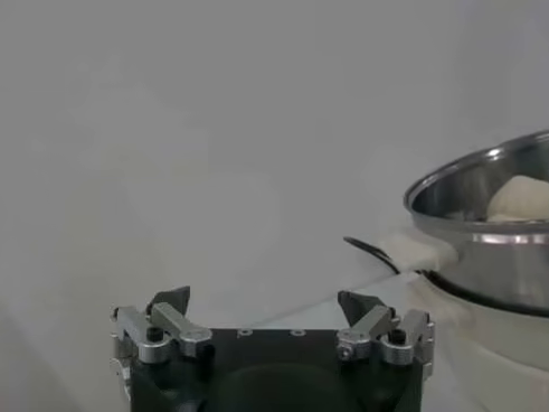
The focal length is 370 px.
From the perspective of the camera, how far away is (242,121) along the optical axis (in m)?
0.618

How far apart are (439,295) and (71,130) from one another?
56.9cm

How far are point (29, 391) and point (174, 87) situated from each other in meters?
0.605

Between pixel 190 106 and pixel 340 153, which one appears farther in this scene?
pixel 340 153

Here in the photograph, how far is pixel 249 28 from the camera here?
59.6 cm

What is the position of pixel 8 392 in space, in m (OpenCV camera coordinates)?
(-0.485, 0.339, 0.626)

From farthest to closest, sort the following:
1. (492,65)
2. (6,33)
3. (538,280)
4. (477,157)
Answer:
(492,65), (6,33), (477,157), (538,280)

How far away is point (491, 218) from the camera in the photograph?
0.416m

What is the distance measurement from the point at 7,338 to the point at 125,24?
0.575 meters

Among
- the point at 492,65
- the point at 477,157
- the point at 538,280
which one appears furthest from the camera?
the point at 492,65

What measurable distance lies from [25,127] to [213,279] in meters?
0.400

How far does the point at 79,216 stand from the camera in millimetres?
595

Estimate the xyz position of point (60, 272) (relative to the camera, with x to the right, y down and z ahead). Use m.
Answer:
(-0.370, 0.115, 0.606)

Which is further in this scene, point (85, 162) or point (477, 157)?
point (85, 162)

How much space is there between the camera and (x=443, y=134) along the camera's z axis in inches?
27.35

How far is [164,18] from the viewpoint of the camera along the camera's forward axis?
57.0 centimetres

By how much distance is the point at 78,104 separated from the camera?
0.566 metres

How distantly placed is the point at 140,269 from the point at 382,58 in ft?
1.827

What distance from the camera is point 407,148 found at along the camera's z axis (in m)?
0.686

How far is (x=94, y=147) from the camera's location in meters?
0.581

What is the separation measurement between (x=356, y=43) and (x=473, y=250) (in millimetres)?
452

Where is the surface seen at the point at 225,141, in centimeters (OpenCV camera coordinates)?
(-8.4, -10.9, 61.9)

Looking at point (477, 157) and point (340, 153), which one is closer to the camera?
point (477, 157)
